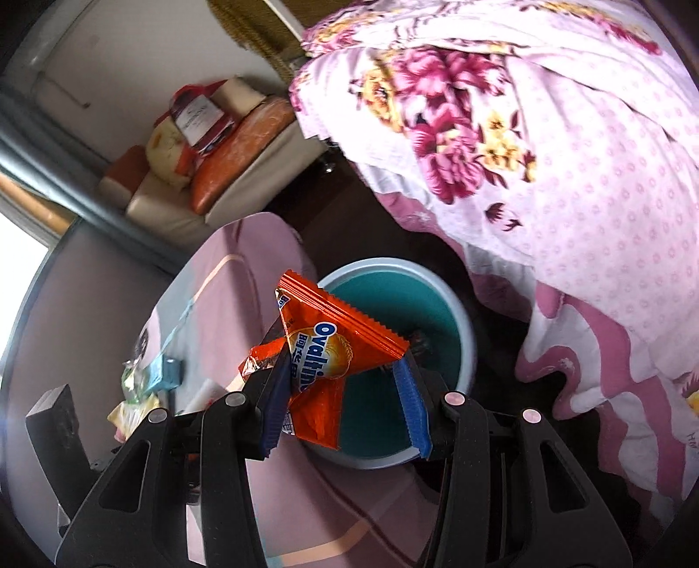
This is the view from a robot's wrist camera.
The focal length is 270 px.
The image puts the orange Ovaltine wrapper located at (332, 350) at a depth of 11.1 cm.
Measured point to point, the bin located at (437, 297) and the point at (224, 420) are 25.3 cm apart.
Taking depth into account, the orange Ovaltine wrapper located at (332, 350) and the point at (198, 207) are 120.1 cm apart.
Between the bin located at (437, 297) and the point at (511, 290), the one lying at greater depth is the point at (511, 290).
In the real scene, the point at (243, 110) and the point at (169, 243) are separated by 78.5 cm, point to point.
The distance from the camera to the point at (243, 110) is 114.3 cm.
